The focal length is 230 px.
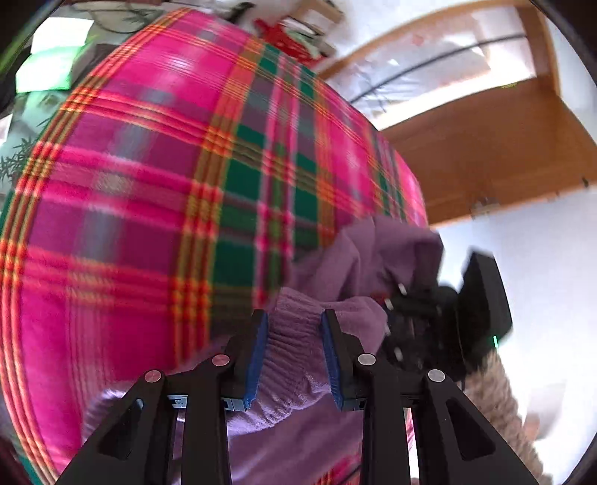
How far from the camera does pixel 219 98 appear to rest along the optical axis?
0.609 ft

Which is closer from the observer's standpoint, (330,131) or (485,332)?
(485,332)

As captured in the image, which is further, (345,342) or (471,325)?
(471,325)

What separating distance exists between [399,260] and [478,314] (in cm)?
13.9

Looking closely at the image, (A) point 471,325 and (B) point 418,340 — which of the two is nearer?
(A) point 471,325

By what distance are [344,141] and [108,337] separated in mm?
385

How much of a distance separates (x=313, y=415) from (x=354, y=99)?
187.3 cm

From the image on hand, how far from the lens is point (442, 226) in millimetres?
1076

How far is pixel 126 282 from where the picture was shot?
0.381 feet

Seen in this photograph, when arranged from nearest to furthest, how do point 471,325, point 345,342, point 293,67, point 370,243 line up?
point 345,342 → point 471,325 → point 370,243 → point 293,67

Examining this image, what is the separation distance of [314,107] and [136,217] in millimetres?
298

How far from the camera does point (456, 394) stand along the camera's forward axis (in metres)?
0.053

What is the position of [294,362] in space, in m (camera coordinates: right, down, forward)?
(-0.001, 0.061, 0.122)

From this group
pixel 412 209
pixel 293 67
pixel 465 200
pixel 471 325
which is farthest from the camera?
pixel 465 200

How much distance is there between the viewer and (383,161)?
0.428 metres

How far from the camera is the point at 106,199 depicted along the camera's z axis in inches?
4.38

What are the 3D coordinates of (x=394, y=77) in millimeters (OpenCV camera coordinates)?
(689, -1263, 1150)

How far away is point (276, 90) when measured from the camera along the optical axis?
0.249 metres

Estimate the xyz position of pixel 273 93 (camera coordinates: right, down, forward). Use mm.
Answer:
(-30, -212, 243)

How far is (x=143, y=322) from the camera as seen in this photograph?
0.391 feet

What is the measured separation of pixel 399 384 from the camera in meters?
0.062

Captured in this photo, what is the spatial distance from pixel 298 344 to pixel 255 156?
6.81 inches

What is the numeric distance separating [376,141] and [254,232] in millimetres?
390
